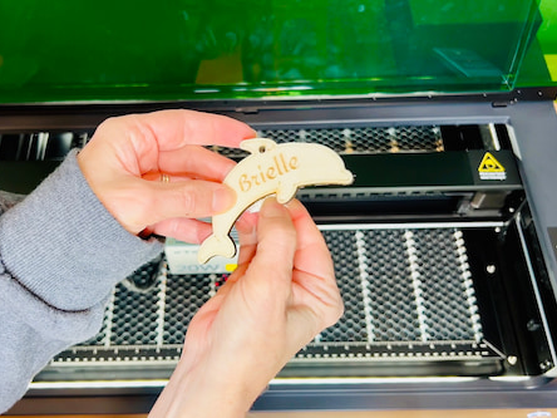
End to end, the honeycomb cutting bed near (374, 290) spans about four hundred sixty-six millimetres.
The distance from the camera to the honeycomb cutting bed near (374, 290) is eight hundred eighty-four millimetres.
